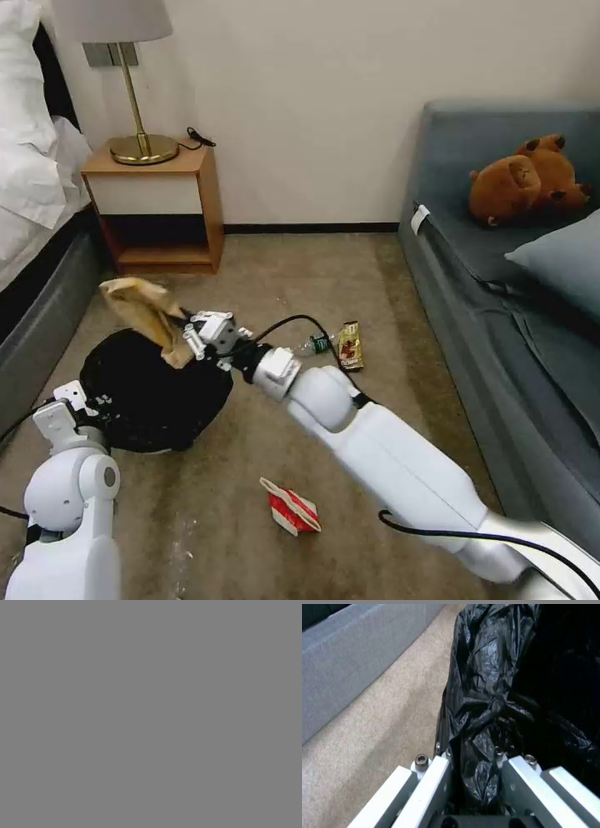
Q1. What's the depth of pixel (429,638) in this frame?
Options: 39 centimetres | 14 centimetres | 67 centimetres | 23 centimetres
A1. 67 centimetres

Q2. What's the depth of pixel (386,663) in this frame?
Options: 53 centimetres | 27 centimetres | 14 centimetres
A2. 53 centimetres

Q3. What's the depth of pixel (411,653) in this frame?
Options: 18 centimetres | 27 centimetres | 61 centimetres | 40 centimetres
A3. 61 centimetres

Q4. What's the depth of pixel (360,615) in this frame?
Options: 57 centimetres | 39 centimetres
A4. 39 centimetres

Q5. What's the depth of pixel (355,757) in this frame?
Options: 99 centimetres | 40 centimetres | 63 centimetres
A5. 40 centimetres

